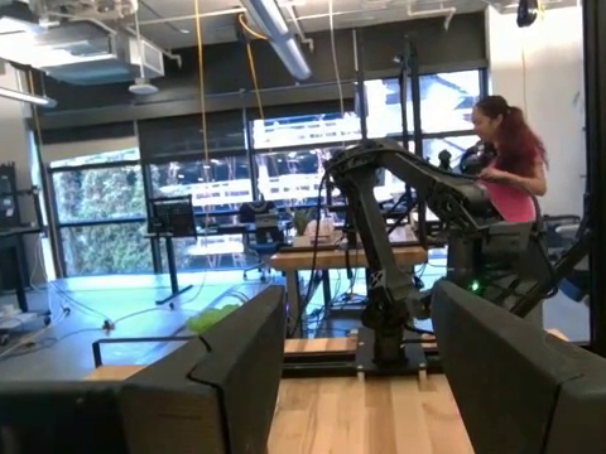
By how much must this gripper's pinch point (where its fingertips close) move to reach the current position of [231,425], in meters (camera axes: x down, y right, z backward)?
(0.011, -0.026, 0.045)

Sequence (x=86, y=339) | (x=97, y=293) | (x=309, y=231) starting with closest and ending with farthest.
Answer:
(x=309, y=231) → (x=86, y=339) → (x=97, y=293)

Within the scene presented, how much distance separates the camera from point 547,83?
3870 mm

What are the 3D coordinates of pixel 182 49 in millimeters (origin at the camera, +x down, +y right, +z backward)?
(-1918, -1299, -4476)

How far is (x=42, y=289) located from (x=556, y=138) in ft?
17.247

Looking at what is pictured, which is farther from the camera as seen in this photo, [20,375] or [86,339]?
[86,339]

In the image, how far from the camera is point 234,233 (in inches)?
164.64

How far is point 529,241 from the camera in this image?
510mm

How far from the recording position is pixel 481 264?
21.52 inches

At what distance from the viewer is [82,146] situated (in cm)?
465.7

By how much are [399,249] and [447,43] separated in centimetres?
310.7

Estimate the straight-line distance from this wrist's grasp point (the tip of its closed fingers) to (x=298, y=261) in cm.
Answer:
194.5

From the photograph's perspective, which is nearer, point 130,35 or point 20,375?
point 20,375

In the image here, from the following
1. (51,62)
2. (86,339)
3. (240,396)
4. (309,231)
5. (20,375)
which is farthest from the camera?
(51,62)

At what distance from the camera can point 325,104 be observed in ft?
14.218

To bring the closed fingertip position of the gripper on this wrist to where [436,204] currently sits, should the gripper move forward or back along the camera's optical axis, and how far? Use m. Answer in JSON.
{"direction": "forward", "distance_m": 0.466}

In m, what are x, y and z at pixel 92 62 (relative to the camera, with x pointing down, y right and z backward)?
(-1.635, -2.082, -4.131)

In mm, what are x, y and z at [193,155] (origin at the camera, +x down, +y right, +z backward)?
(-773, -1179, -4491)

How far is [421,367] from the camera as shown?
2.311ft

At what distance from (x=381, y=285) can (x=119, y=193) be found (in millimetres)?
4510

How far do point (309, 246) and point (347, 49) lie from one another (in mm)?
2941

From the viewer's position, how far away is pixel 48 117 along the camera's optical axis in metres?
4.660

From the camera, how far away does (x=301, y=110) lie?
4.364 meters

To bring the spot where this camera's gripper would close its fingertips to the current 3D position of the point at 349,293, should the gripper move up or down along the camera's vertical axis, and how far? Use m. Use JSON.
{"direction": "down", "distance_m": 0.475}

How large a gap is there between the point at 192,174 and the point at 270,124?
101.0 centimetres

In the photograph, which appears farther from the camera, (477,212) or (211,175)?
(211,175)

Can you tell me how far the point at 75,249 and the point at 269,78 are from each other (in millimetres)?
2900
